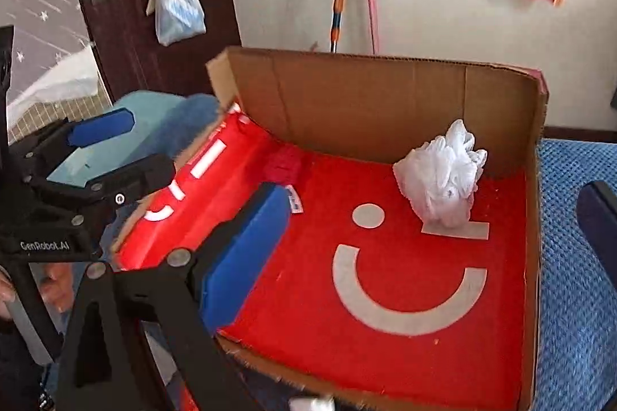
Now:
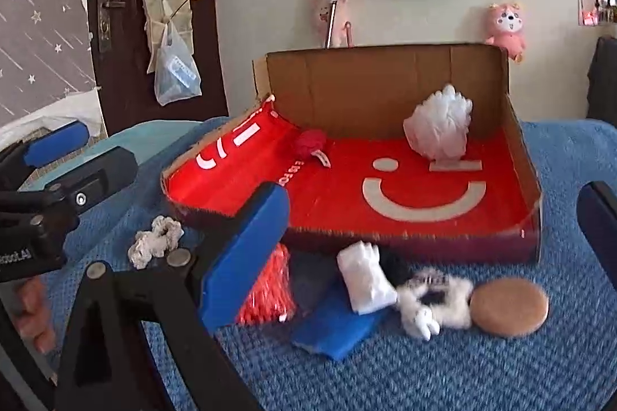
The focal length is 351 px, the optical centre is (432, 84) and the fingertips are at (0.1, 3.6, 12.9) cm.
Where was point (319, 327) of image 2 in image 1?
out of view
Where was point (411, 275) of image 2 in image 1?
out of view
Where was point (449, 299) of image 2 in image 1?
out of view
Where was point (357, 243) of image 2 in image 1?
[308, 399]
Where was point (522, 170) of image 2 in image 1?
[530, 293]
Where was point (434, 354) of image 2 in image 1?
out of view
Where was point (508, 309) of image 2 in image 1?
out of view
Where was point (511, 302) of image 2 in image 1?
out of view
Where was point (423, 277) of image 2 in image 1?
out of view
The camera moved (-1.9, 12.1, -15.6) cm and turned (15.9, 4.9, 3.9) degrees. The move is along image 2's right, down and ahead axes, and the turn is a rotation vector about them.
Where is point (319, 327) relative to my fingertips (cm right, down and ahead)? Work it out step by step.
Same point in image 1: out of view, so can't triangulate
Depth ~ 18.1 cm
Right of the camera ~ -7.4 cm
Down from the camera ~ 16.0 cm
Offset = (right, down, depth) - fingertips = (-7.4, 16.0, 18.1) - (0.1, 3.6, 12.9) = (-7.5, 12.4, 5.2) cm
Would closing now pinch that exact spot? no
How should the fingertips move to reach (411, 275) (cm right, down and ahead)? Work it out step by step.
Same point in image 1: out of view, so can't triangulate
Depth ~ 23.8 cm
Right of the camera ~ -1.5 cm
Down from the camera ~ 14.6 cm
Offset = (right, down, depth) - fingertips = (-1.5, 14.6, 23.8) - (0.1, 3.6, 12.9) = (-1.6, 11.0, 10.9) cm
Would closing now pinch that exact spot? no
